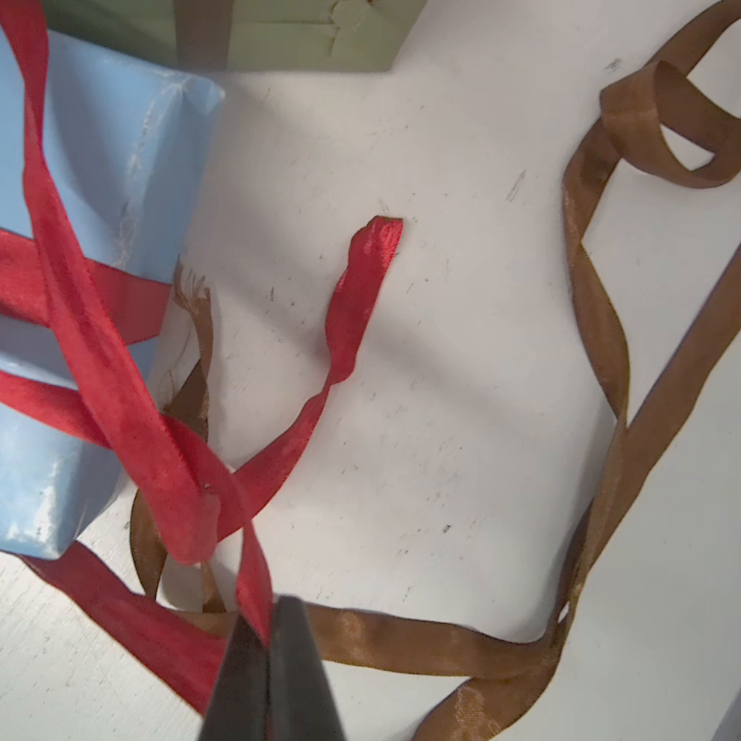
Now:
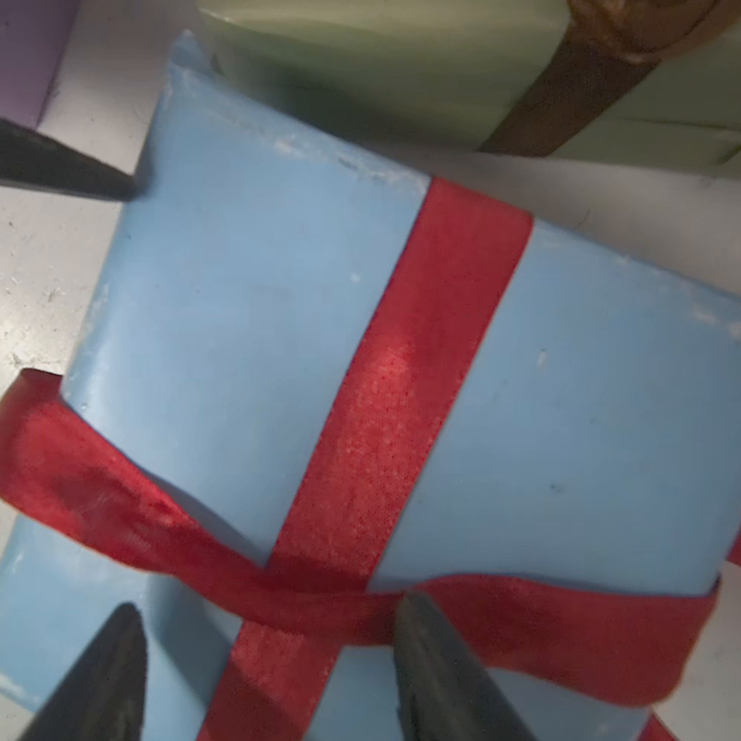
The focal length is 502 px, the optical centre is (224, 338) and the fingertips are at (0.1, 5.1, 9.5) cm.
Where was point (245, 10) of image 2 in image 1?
out of view
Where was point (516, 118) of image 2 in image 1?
[181, 27]
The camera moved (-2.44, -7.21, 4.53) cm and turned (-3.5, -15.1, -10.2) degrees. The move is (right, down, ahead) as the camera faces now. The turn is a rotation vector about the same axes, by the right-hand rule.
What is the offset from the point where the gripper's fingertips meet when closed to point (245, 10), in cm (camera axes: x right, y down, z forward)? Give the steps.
Same point in image 1: out of view, so can't triangulate
Estimated depth ≈ 11.4 cm
Right of the camera ≈ 0.4 cm
Down from the camera ≈ -7.0 cm
From the fingertips = (right, down, depth) - fingertips = (0.4, -7.0, 11.4) - (0.1, 5.1, 9.5) = (0.3, -12.1, 1.9) cm
Between the fingers? no
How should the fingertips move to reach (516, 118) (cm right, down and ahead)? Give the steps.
Same point in image 1: (181, 27)
Lens distortion: small, but non-square pixels can throw off triangulation
Estimated depth ≈ 13.8 cm
Right of the camera ≈ 8.0 cm
Down from the camera ≈ -5.7 cm
From the fingertips = (right, down, depth) - fingertips = (8.0, -5.7, 13.8) - (0.1, 5.1, 9.5) = (7.9, -10.8, 4.3) cm
Between the fingers? no
